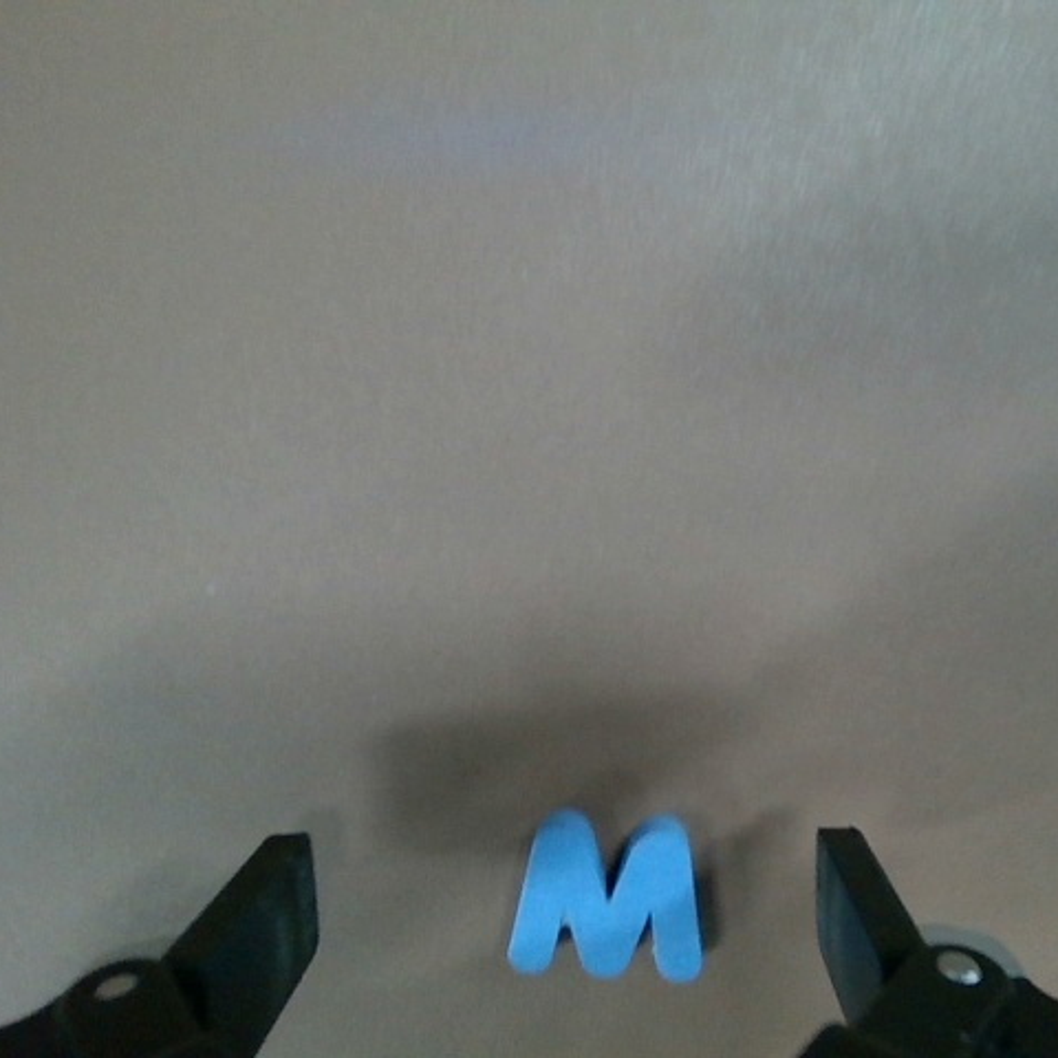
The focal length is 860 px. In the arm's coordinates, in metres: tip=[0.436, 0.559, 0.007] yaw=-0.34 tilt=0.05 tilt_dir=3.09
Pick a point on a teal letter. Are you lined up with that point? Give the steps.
Teal letter: pixel (563, 891)
Going straight down, the gripper lands at: (573, 817)
Gap right in the picture ≈ -0.003 m
Gap up in the picture ≈ -0.014 m
Picture right, in the arm's axes = (cos(yaw), sin(yaw)) = (cos(-0.34), sin(-0.34)) = (0.943, -0.333)
Picture up, in the arm's axes = (-sin(yaw), cos(yaw)) = (0.333, 0.943)
Move = gap right × picture right + gap up × picture up = -0.003 × (0.943, -0.333) + (-0.014) × (0.333, 0.943) = (-0.007, -0.012) m
Goal = tip + move = (0.436, 0.559) + (-0.007, -0.012) = (0.429, 0.547) m
Distance to move = √((-0.007)² + (-0.012)²) = 0.014 m
Lined up (within 0.02 m)? 0.014 < 0.02, so yes
